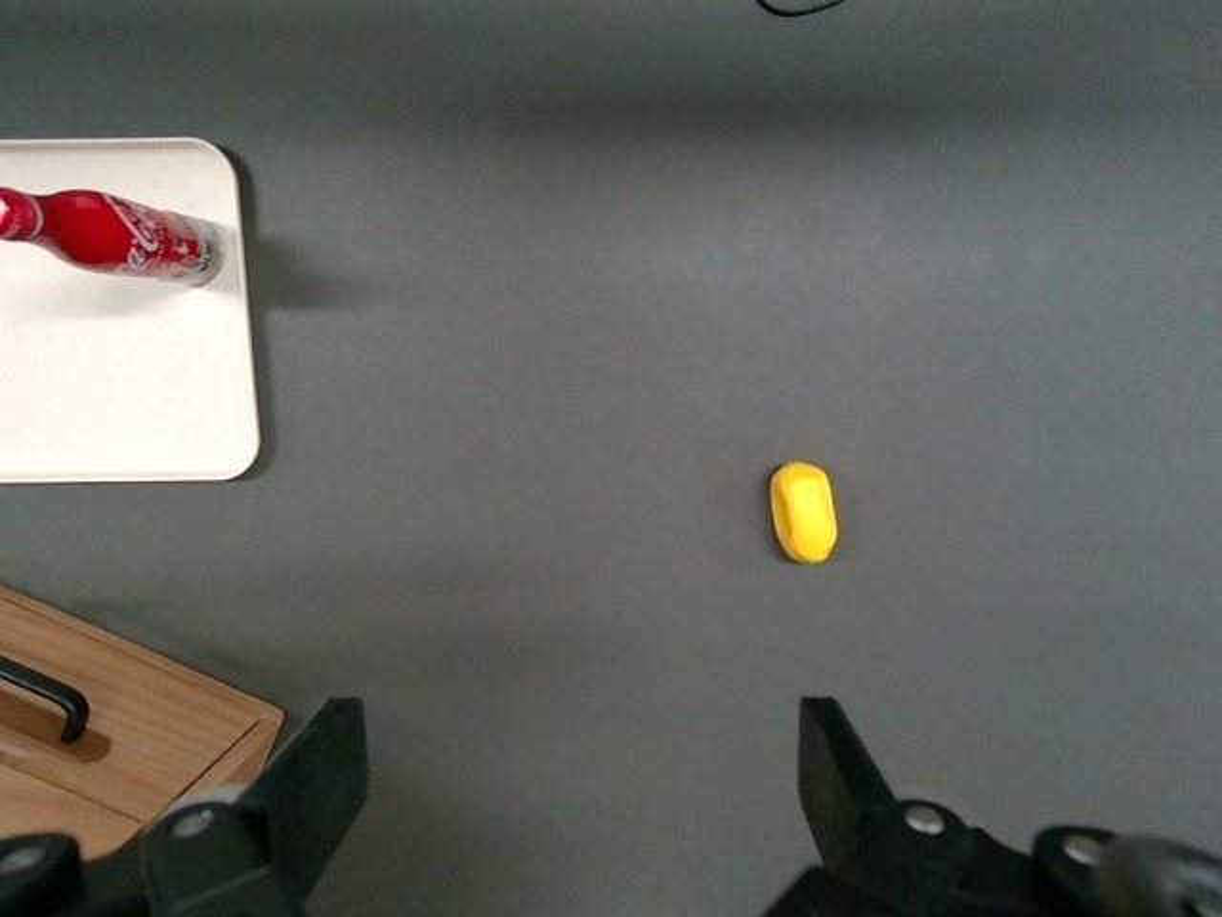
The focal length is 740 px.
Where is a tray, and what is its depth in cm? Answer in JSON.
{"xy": [115, 383], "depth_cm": 59.5}
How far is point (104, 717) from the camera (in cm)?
53.5
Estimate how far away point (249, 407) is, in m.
0.596
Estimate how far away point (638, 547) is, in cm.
61.4
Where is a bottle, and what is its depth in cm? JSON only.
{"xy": [115, 234], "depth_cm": 46.2}
